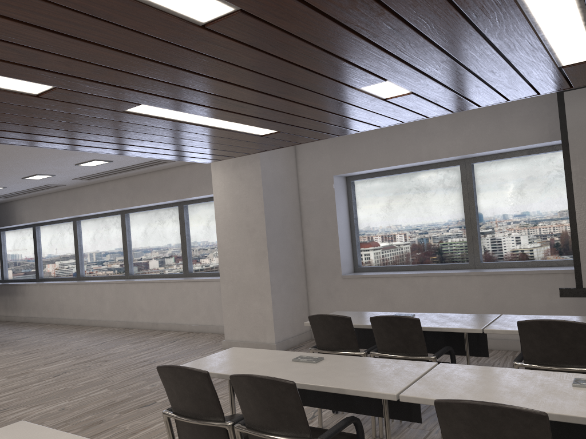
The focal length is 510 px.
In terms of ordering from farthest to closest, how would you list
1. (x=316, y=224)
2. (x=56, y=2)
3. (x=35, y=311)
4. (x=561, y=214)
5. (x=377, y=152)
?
(x=35, y=311), (x=316, y=224), (x=377, y=152), (x=561, y=214), (x=56, y=2)

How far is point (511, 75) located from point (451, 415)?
7.75 ft

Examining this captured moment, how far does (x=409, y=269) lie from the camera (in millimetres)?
6989

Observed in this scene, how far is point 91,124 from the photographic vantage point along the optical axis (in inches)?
143

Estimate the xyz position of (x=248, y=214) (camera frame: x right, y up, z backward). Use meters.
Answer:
(-0.62, 0.07, -6.99)

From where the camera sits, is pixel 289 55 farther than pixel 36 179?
No

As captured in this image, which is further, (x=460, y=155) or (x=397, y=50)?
(x=460, y=155)

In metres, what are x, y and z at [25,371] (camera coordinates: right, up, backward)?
(-3.65, -2.07, -6.93)

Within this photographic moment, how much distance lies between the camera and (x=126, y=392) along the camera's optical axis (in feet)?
18.0

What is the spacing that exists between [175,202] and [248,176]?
298 cm

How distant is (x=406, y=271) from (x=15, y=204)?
989 cm

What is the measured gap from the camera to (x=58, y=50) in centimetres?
225

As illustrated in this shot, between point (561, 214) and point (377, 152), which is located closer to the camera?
point (561, 214)

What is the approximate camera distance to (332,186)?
23.7ft

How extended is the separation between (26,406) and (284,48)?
4.82m

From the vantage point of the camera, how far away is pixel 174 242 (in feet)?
31.9

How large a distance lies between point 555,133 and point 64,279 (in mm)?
10535

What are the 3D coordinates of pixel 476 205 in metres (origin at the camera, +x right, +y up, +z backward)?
(2.36, 0.18, -6.50)

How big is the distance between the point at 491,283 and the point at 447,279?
524 mm

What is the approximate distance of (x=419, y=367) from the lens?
275 cm

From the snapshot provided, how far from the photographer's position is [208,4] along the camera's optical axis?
196 cm

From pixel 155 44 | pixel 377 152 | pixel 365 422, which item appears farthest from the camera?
pixel 377 152

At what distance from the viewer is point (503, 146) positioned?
19.4 ft
